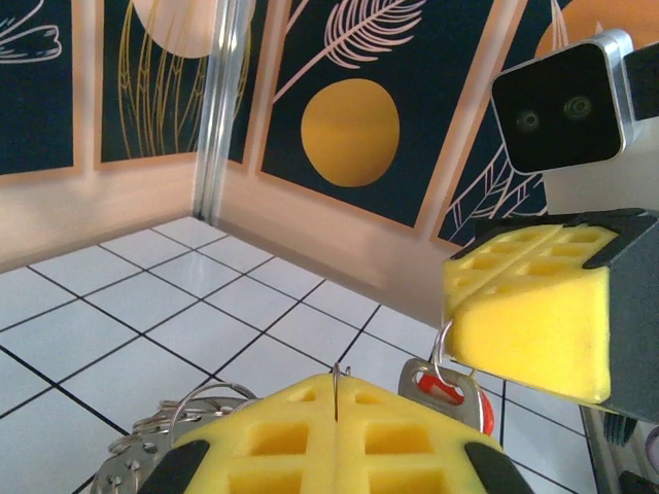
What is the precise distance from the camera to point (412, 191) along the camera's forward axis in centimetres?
67.3

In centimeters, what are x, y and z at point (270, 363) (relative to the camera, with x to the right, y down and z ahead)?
(-6.6, 13.2, 46.9)

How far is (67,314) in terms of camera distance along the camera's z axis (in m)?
0.456

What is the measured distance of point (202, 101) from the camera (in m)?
0.736

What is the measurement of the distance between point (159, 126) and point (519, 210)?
1.935 ft

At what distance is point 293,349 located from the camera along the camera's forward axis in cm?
50.3

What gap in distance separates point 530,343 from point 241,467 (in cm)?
7.6

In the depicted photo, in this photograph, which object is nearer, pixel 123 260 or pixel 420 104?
pixel 123 260

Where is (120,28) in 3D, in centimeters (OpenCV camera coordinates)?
(-27.8, -29.8, 54.3)

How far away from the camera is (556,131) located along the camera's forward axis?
0.488 feet

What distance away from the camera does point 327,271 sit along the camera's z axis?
77.0 cm

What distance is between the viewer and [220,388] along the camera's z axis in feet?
1.369

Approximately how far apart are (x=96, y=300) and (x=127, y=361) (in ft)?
0.386

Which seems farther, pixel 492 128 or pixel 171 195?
pixel 171 195

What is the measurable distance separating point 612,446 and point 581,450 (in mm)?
50

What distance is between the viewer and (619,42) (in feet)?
0.435

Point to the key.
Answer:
[447, 389]

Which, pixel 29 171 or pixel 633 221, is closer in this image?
pixel 633 221
